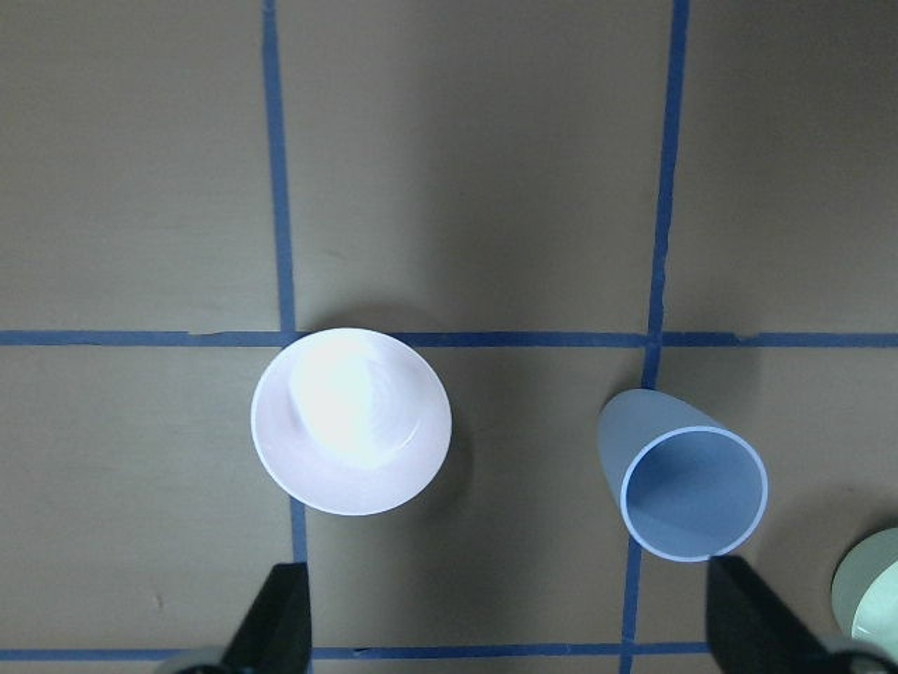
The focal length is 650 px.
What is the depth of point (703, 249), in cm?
47.3
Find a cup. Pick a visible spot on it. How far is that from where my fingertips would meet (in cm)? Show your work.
Where the fingertips would meet: at (503, 572), depth ~ 16.0 cm
Cup: at (688, 483), depth ~ 42.6 cm
Forward = object depth - fingertip depth = 42.6 - 16.0 = 26.6 cm
Right of the fingertips ~ 14.1 cm
Down from the fingertips ~ 3.9 cm
Distance = sqrt(forward**2 + right**2 + down**2) = sqrt(26.6**2 + 14.1**2 + 3.9**2) = 30.4 cm
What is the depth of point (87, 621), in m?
0.489
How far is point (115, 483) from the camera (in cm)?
47.7
